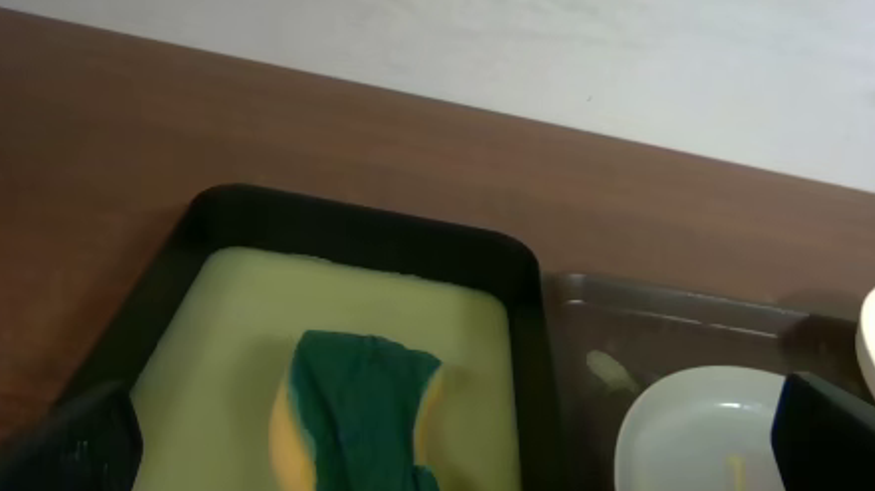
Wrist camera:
Prompt: How much does the wrist need to advance for the fingertips to be even with the small tray at [639, 330]? No need to be exact. Tell me briefly.
Response: 24 cm ahead.

Prompt: Which way must you shift to be aligned with the small tray at [639, 330]: left or right? Tell me briefly.
Response: Should be right.

